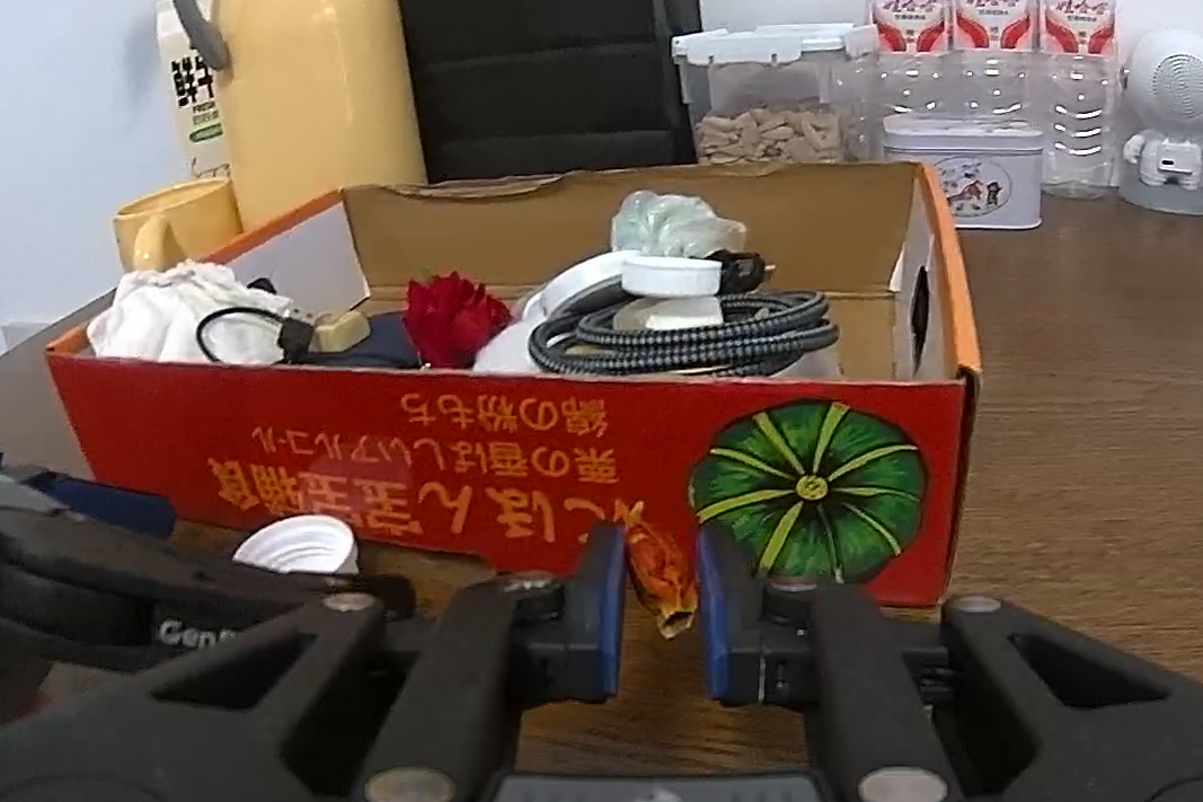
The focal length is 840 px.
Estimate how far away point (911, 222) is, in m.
0.381
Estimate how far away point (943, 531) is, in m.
0.201
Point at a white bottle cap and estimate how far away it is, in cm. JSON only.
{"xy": [304, 543], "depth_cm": 23.9}
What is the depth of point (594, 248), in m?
0.441
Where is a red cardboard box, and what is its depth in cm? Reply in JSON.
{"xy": [842, 476], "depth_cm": 20.0}
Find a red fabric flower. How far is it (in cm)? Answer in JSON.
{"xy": [448, 318], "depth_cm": 31.9}
